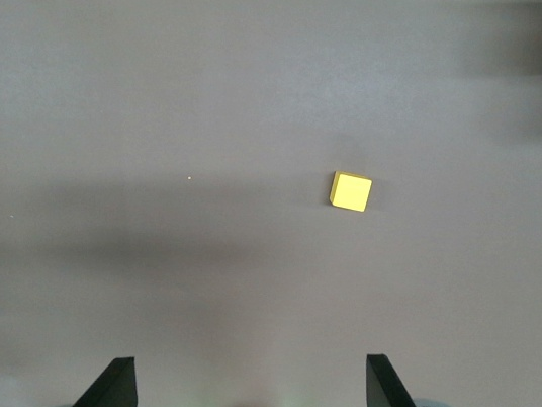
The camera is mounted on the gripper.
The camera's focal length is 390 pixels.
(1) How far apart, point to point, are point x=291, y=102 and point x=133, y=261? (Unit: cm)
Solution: 37.9cm
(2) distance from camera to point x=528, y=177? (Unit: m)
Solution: 0.622m
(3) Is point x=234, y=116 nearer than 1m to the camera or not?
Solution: yes
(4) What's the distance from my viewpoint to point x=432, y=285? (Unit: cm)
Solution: 66.4cm
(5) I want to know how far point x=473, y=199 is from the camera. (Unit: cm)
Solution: 63.3cm
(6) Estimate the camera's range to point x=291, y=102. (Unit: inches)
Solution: 24.3in
